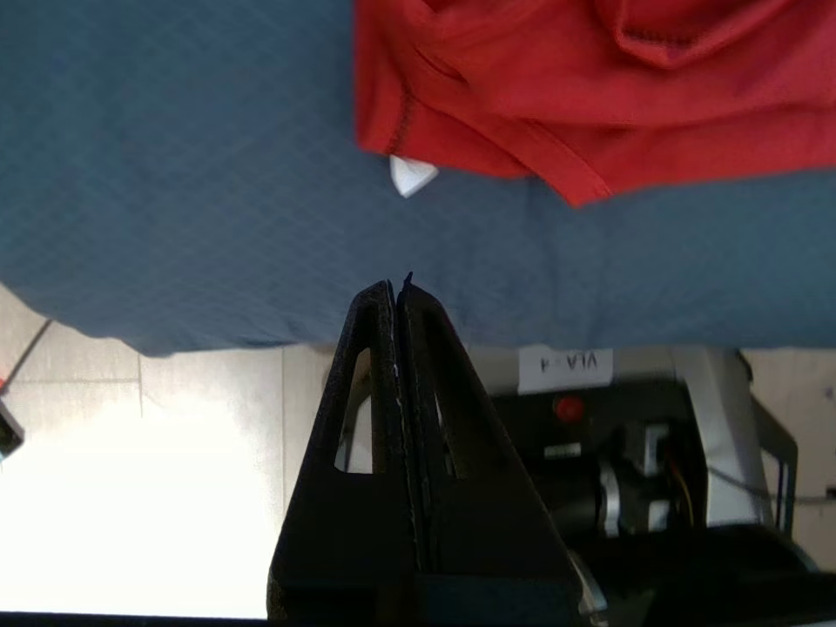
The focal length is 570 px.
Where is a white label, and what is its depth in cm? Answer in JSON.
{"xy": [550, 368], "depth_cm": 58.0}
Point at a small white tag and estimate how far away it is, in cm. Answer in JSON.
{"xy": [411, 172], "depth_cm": 20.4}
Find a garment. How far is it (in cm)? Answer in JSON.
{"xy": [612, 97], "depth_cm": 17.7}
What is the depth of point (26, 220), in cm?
22.4
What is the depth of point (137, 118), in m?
0.199
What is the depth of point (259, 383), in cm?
80.8
